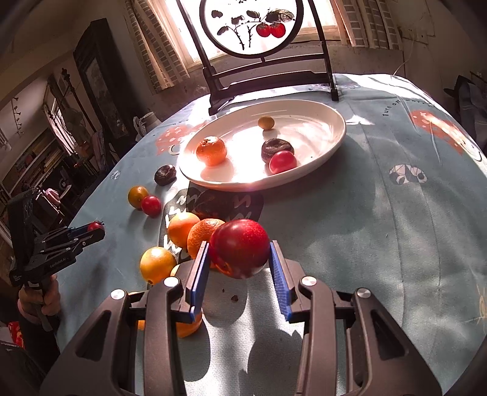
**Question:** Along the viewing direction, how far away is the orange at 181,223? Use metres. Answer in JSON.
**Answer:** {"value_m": 0.183}

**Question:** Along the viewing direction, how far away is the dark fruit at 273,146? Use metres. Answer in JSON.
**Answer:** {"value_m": 0.226}

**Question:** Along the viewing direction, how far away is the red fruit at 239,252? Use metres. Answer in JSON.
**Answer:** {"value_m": 0.101}

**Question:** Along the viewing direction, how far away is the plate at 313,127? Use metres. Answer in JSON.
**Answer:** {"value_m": 0.274}

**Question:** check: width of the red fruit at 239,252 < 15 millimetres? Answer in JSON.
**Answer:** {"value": false}

